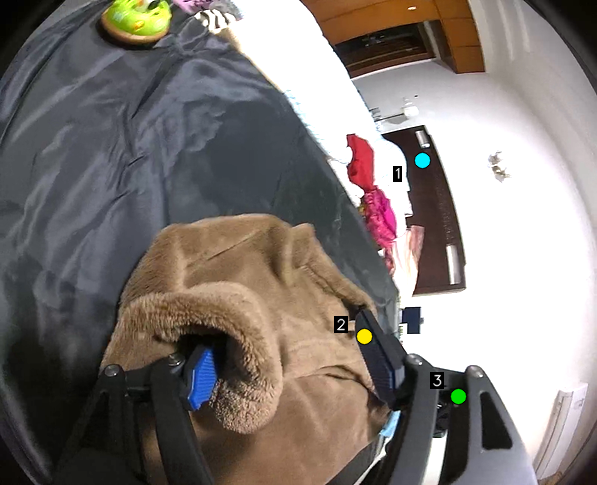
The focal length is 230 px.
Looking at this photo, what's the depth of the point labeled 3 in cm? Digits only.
6
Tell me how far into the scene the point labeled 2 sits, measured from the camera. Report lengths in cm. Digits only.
10
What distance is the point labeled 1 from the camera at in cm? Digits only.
184
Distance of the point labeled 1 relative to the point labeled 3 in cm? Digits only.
235
